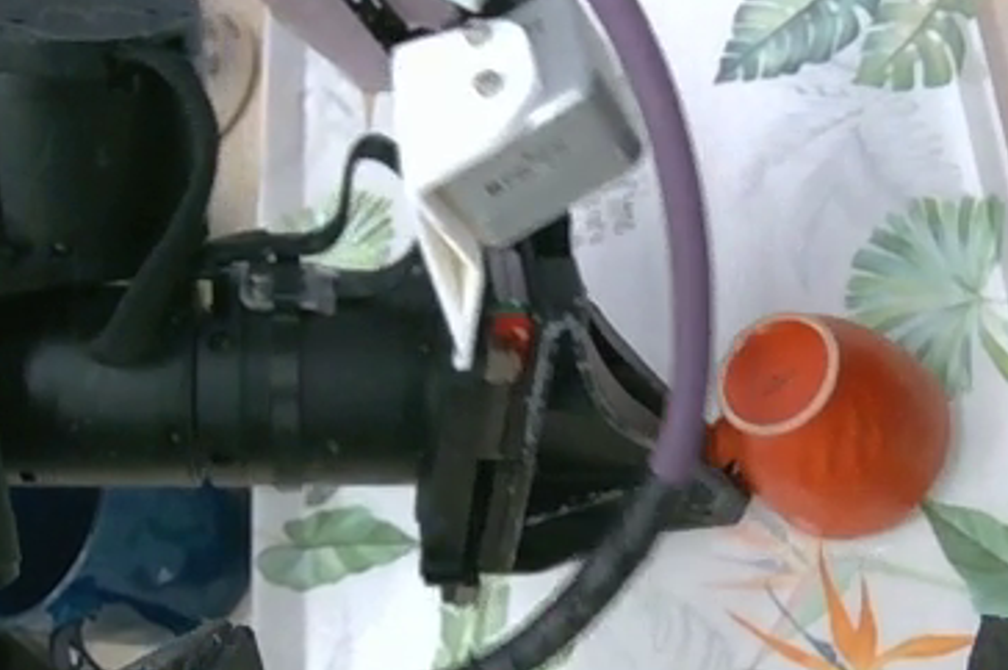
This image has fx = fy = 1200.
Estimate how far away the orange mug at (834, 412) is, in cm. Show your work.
Real size ≈ 5.7 cm
Edges: (773, 505), (883, 339)
Size in pixels = √((883 − 773)² + (505 − 339)²) = 199 px
Distance = focal length × real size ÷ size in pixels = 1200 × 5.7 ÷ 199 = 34.4 cm
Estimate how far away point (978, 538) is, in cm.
36.1
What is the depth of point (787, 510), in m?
0.356
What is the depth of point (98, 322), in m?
0.274
